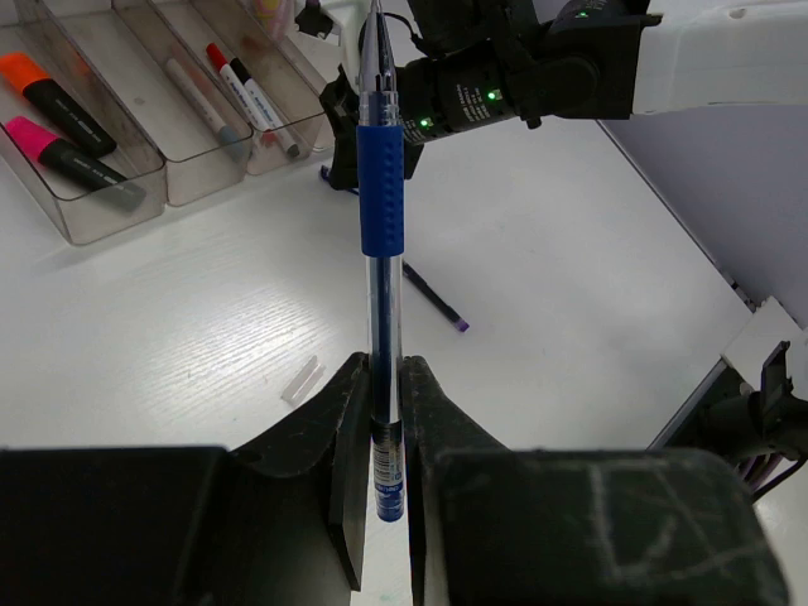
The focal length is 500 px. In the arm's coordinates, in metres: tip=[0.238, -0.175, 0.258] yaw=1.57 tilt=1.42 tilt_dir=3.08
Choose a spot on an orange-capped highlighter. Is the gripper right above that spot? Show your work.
Orange-capped highlighter: at (51, 90)
Spot straight below the gripper: (270, 494)
Error right in the picture ≈ -0.217 m
Error up in the picture ≈ 0.292 m
Picture right, in the arm's axes = (cos(yaw), sin(yaw)) = (cos(1.57), sin(1.57)) = (0.001, 1.000)
Picture up, in the arm's axes = (-sin(yaw), cos(yaw)) = (-1.000, 0.001)
Move = error right · picture right + error up · picture up = -0.217 · (0.001, 1.000) + 0.292 · (-1.000, 0.001) = (-0.292, -0.217) m
Target = tip + move = (0.238, -0.175) + (-0.292, -0.217) = (-0.054, -0.392) m
Distance to move = √((-0.292)² + (-0.217)²) = 0.364 m
Lined up (within 0.02 m)? 0.364 ≥ 0.02, so no
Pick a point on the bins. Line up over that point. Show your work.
Bins: at (121, 215)
Spot straight below the gripper: (270, 494)
Error right in the picture ≈ -0.139 m
Error up in the picture ≈ 0.186 m
Picture right, in the arm's axes = (cos(yaw), sin(yaw)) = (cos(1.57), sin(1.57)) = (0.001, 1.000)
Picture up, in the arm's axes = (-sin(yaw), cos(yaw)) = (-1.000, 0.001)
Move = error right · picture right + error up · picture up = -0.139 · (0.001, 1.000) + 0.186 · (-1.000, 0.001) = (-0.186, -0.139) m
Target = tip + move = (0.238, -0.175) + (-0.186, -0.139) = (0.052, -0.314) m
Distance to move = √((-0.186)² + (-0.139)²) = 0.232 m
Already lined up (within 0.02 m)? 0.232 ≥ 0.02, so no
